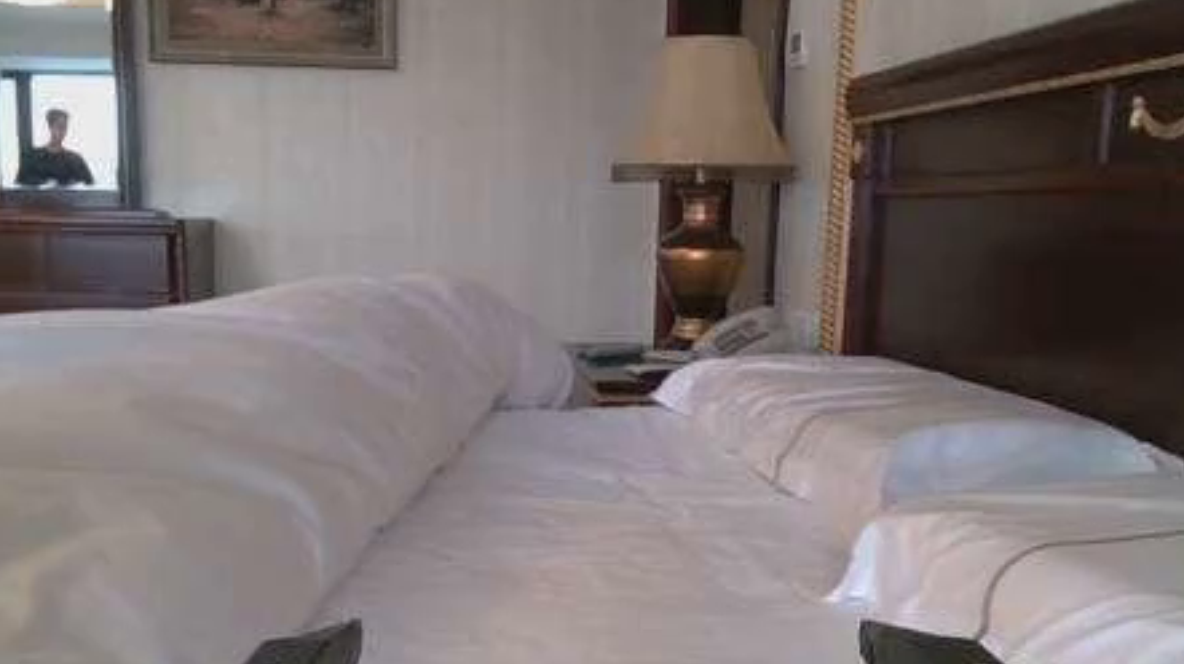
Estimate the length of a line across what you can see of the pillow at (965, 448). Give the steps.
Real size ≈ 56.2 cm
Edges: (724, 448), (1155, 448)
Size in pixels = 1155 - 724 = 431 px
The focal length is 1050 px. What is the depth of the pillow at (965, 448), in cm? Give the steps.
Distance = focal length · real size / size in pixels = 1050 · 56.2 / 431 = 136.9 cm
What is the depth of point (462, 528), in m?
1.180
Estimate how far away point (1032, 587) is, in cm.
76.1
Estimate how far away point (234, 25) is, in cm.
342.6
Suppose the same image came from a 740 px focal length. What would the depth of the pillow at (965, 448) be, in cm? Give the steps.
Distance = focal length · real size / size in pixels = 740 · 56.2 / 431 = 96.5 cm
